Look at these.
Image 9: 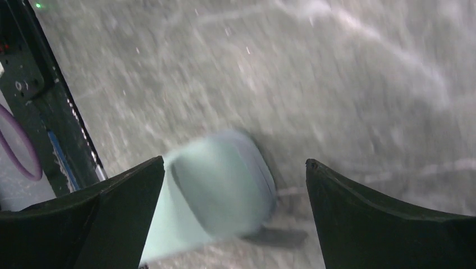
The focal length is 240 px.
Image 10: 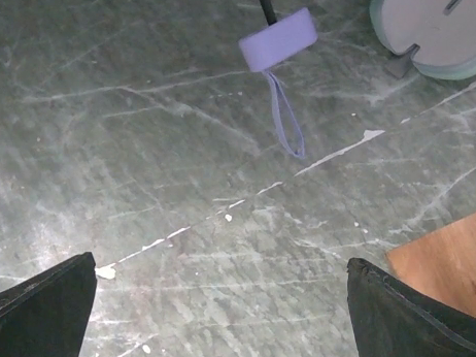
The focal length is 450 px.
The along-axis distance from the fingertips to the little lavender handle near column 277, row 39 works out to 19cm.
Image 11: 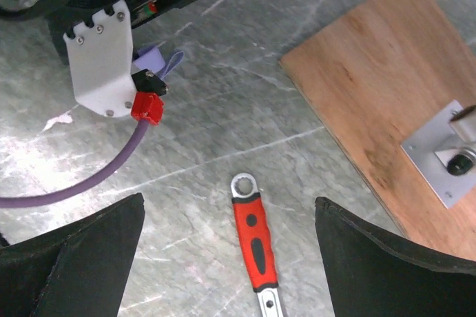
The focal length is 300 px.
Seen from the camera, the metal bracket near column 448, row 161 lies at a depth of 36cm.
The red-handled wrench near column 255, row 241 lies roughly 20cm from the fingertips.
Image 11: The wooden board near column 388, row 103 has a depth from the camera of 37cm.
